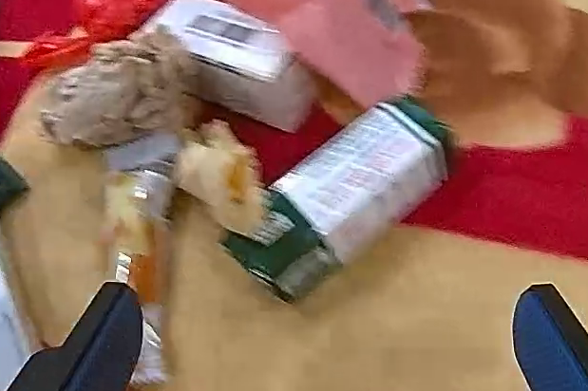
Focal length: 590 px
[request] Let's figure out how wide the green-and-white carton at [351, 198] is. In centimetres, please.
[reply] Best guess: 3.3 cm.
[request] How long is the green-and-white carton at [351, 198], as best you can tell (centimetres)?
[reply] It's about 7.4 cm long.
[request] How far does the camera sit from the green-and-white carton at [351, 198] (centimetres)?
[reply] Its depth is about 17.3 cm.
